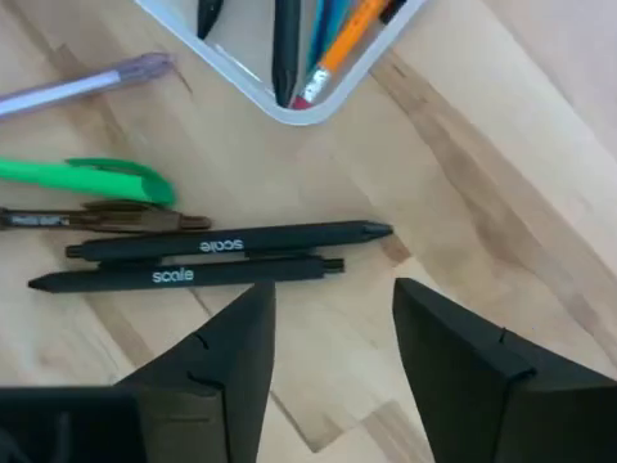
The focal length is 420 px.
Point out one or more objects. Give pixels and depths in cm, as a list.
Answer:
- pale purple pen [37, 95]: 19.3 cm
- green pen [37, 170]: 18.5 cm
- brown pen [63, 219]: 18.7 cm
- orange pencil [347, 40]: 16.7 cm

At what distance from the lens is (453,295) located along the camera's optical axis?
17.8 cm

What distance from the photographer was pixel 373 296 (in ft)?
0.595

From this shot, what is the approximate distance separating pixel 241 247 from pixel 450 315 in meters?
0.111

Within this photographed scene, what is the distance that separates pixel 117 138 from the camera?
0.192 m

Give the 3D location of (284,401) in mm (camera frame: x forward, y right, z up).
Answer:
(186, -11, -76)

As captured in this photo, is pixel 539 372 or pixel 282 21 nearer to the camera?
pixel 539 372

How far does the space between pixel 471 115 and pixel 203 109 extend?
116mm

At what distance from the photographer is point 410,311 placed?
0.093 metres

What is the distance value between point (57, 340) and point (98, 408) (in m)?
0.196

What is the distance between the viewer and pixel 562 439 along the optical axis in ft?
0.164

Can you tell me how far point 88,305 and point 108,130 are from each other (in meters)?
0.082

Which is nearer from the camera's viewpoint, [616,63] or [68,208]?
[616,63]

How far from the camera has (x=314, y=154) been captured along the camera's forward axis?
0.601 feet

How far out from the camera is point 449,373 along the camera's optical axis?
3.02 inches

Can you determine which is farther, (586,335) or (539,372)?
(586,335)

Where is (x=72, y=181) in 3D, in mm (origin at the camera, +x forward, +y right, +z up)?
(184, -104, 22)

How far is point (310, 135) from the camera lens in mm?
183
